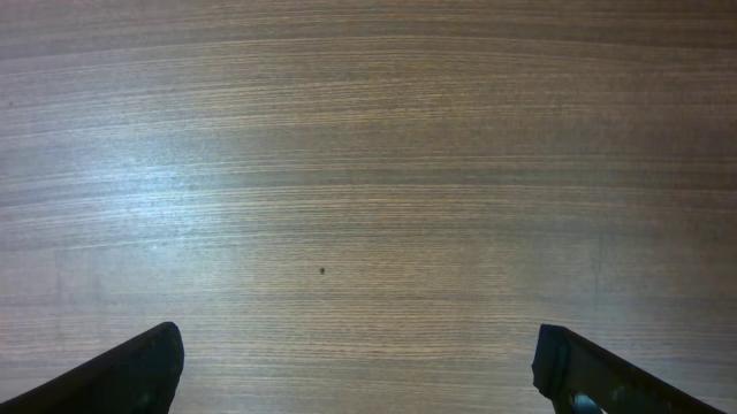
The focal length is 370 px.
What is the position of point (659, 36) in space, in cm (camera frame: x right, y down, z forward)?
(25.3, -14.6, 31.7)

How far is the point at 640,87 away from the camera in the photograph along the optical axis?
0.32 m

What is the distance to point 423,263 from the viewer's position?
0.32 m

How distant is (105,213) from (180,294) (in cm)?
10.4

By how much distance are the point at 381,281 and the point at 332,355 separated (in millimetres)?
79

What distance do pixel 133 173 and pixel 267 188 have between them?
5.04 inches

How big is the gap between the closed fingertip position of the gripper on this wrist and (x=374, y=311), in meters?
0.24

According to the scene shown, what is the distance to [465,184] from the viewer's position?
1.060 feet

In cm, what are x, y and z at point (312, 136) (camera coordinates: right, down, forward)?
(-4.6, -6.2, 33.2)

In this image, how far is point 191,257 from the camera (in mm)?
336

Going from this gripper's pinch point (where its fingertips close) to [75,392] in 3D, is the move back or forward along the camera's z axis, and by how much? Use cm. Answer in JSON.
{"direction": "back", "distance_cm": 3.4}

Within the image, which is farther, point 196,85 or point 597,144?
point 196,85

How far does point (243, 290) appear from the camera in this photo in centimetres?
33.2

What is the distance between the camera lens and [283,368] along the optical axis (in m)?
0.33

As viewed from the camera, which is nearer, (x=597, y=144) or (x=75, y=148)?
(x=597, y=144)

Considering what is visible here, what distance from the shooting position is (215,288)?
334mm

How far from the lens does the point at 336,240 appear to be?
12.93 inches

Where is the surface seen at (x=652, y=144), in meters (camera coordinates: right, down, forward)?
(0.245, -0.053, 0.315)

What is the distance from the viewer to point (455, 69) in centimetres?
32.6

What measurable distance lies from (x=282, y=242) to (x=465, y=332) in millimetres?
177

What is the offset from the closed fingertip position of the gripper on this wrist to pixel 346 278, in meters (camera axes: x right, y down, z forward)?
(-0.016, 0.029, 0.232)

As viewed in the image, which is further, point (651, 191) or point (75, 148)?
point (75, 148)

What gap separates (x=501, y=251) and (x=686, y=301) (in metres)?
0.16

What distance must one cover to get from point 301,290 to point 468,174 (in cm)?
17.8

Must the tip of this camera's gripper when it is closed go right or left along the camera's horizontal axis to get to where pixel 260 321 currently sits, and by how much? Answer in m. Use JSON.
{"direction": "left", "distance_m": 0.092}
